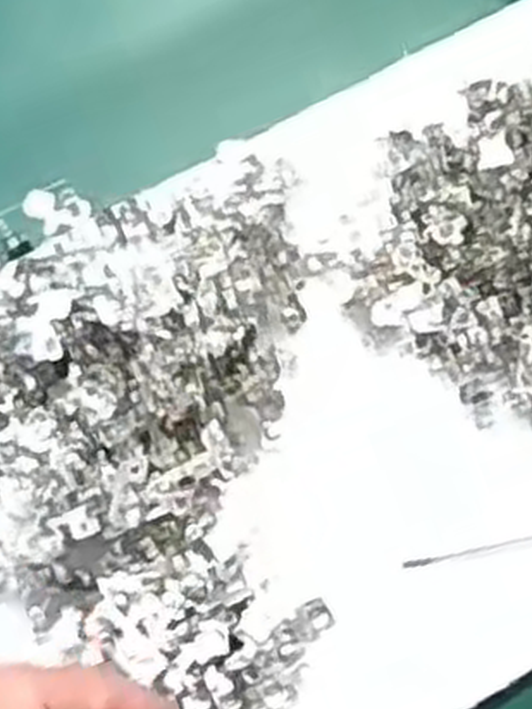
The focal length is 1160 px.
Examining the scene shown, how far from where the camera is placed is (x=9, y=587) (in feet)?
1.09

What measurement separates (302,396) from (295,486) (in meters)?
0.03

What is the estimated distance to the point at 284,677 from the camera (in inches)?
12.73

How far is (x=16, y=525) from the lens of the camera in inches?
13.15

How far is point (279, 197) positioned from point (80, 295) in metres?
0.07

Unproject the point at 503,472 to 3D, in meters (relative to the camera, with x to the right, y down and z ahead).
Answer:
(0.070, 0.035, 0.340)

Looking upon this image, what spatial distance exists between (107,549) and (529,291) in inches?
5.76

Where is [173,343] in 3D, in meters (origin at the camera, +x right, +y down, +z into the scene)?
(-0.026, -0.003, 0.324)

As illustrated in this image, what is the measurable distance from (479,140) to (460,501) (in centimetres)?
11.7

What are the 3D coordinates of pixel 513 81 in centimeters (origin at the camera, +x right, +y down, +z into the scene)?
(8.2, -8.9, 38.2)

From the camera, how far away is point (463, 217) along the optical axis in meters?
0.36

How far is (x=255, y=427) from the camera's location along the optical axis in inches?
13.63

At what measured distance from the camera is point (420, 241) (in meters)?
0.36

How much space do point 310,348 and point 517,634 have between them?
10.5 cm

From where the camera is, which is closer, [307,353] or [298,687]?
[298,687]

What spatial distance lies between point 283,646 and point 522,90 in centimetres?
19.3

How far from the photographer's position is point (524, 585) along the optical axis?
0.33m

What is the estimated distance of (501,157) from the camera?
36.9 cm

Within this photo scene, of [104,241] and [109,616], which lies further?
[104,241]

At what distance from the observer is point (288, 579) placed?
332 mm
